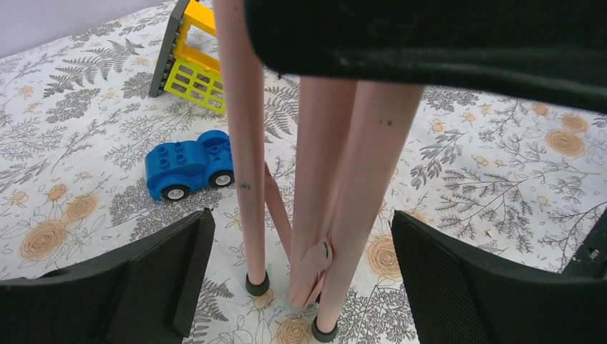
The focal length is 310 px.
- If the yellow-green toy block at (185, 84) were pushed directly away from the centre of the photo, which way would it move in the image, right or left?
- left
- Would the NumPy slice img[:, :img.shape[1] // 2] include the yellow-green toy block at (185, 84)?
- yes
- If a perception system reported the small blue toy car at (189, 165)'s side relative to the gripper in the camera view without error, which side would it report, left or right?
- left
